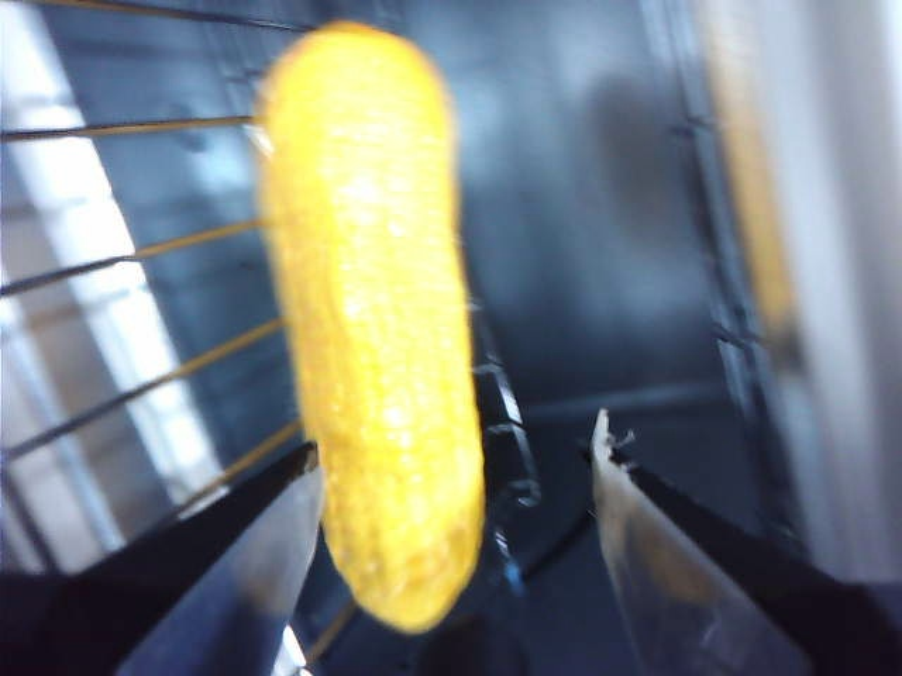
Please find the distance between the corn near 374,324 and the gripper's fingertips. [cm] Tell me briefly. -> My estimate: 3.5 centimeters.
